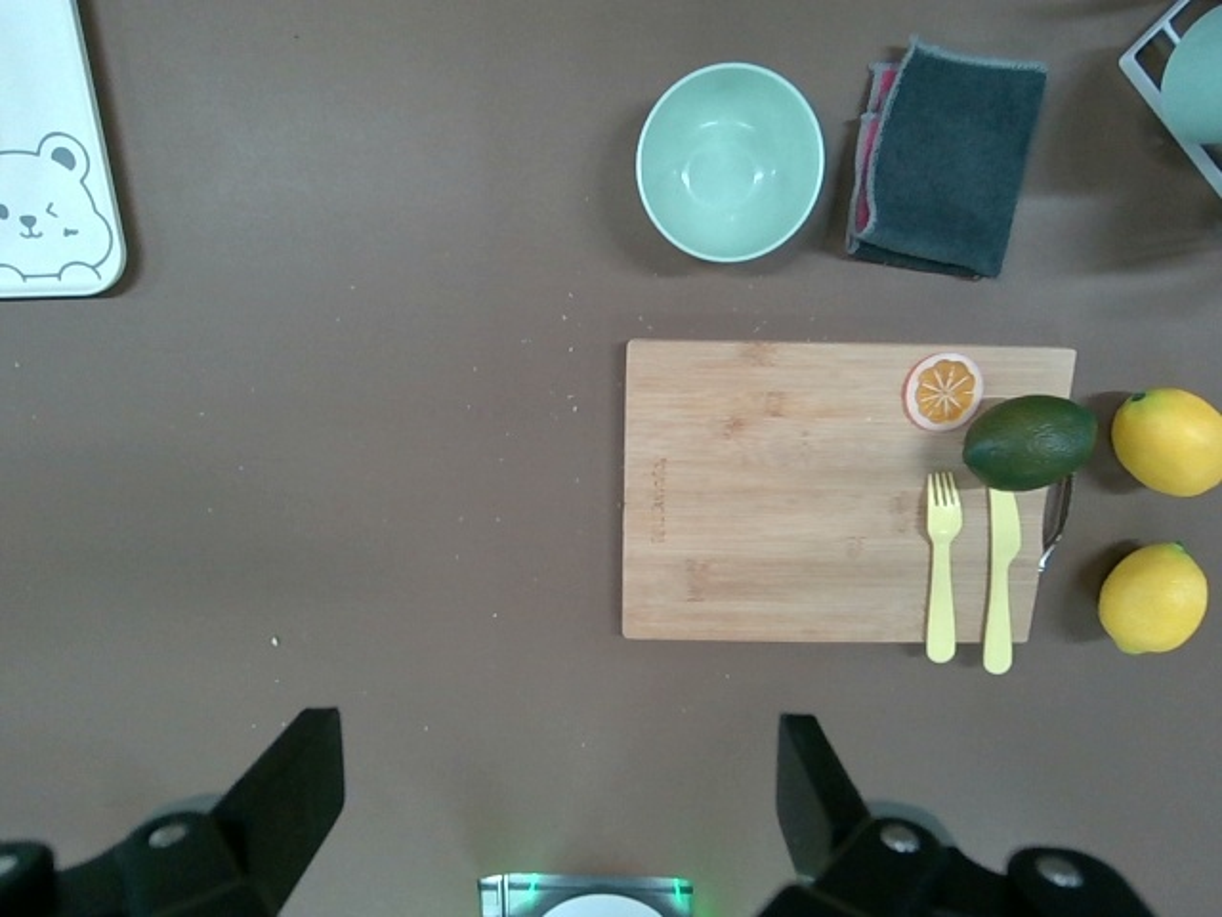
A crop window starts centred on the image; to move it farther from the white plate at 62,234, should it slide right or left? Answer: Right.
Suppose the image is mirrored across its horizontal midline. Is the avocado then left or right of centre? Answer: Right.
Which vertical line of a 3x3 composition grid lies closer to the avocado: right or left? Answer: Right.
